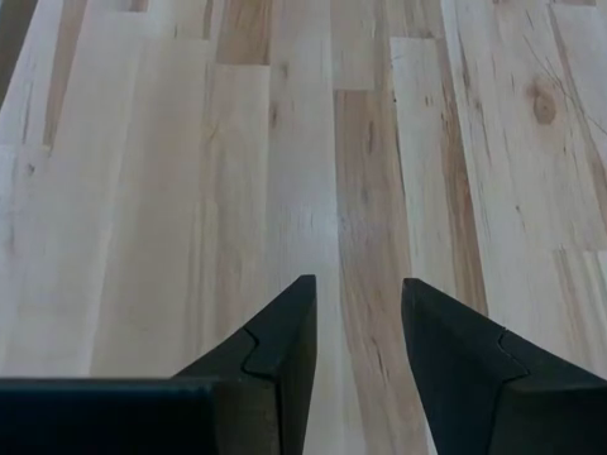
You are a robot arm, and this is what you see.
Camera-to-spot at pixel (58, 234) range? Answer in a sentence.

Relative to the camera, the spot at pixel (58, 234) sits at a depth of 0.245 metres.

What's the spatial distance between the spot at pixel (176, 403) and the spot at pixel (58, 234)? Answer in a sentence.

A string stretched from the spot at pixel (176, 403) to the spot at pixel (58, 234) would measure 0.248 metres.

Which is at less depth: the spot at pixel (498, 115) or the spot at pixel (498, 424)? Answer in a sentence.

Between the spot at pixel (498, 115) and the spot at pixel (498, 424), the one that comes first in depth is the spot at pixel (498, 424).

